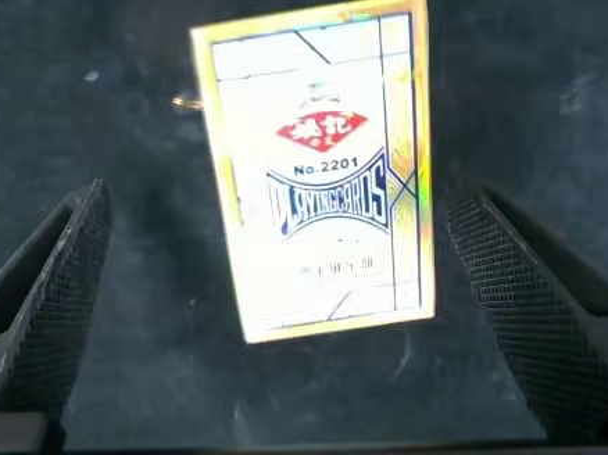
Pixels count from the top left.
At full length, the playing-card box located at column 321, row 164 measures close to 96 mm.
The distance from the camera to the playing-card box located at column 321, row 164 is 126 mm.
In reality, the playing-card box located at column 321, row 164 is 60 mm wide.
